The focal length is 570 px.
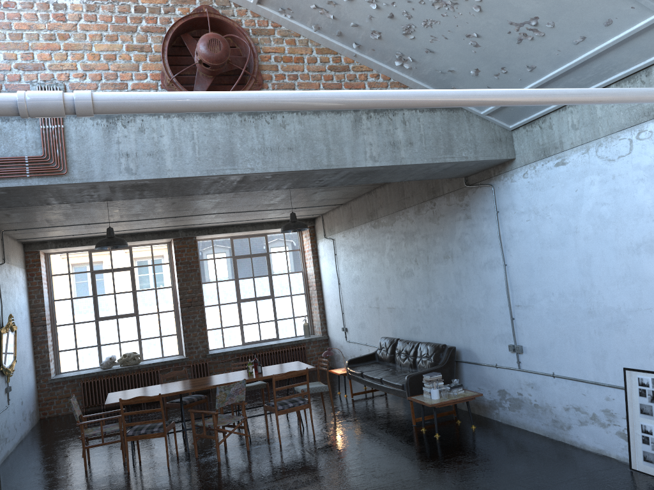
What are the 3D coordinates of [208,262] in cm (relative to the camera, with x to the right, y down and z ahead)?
(-307, 46, 1468)

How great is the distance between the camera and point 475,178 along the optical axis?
7802mm

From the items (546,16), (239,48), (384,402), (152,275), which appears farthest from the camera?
(152,275)

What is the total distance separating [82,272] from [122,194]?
8430 millimetres

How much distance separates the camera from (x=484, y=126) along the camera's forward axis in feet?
22.5

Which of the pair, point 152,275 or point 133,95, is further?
point 152,275

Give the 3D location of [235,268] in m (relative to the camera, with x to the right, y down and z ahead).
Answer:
(-2.40, 0.63, 14.86)

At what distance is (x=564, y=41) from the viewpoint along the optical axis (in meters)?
5.15

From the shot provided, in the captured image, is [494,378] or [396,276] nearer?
[494,378]

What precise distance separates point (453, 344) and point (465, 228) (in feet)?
6.21

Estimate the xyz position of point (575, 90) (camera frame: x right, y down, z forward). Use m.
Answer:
(1.43, -0.89, 3.26)

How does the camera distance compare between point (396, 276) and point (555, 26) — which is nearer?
point (555, 26)

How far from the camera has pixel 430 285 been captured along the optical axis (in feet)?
30.4

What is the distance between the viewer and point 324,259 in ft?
46.9

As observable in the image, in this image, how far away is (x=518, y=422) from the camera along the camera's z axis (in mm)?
7428

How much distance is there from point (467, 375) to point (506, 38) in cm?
503

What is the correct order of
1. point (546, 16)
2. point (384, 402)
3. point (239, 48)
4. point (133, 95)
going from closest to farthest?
1. point (133, 95)
2. point (546, 16)
3. point (239, 48)
4. point (384, 402)

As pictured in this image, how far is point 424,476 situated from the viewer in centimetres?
610

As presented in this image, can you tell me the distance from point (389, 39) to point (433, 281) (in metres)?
4.37

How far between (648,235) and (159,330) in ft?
40.0

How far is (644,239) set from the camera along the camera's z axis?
5.32 m

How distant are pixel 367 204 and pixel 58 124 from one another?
695 cm

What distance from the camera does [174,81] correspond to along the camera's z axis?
5786 millimetres
